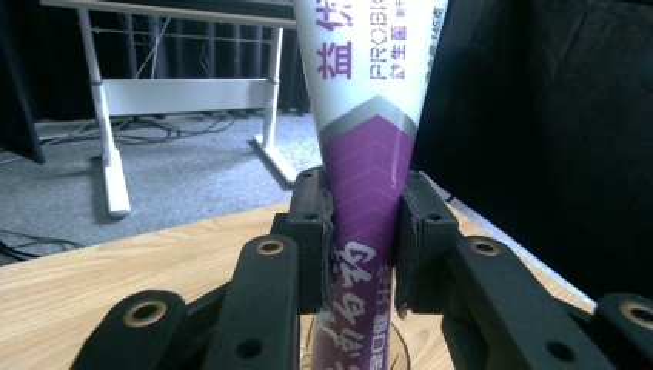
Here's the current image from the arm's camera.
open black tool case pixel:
not visible
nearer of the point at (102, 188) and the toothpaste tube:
the toothpaste tube
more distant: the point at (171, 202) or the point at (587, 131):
the point at (171, 202)
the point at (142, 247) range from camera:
0.37 metres
